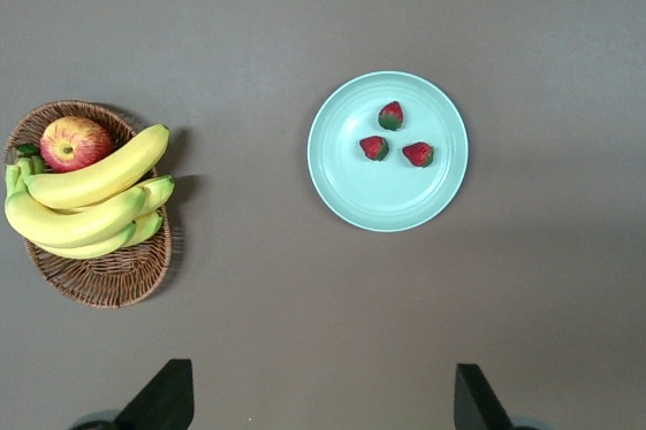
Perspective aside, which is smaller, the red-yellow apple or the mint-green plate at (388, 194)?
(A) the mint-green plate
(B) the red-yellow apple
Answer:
B
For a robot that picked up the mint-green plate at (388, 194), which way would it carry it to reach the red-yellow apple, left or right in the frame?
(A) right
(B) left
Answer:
B
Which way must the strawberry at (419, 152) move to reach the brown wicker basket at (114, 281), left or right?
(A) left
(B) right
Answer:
A
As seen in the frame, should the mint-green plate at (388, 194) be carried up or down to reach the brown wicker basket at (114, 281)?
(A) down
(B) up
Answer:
A
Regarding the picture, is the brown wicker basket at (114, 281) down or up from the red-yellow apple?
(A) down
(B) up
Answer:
A
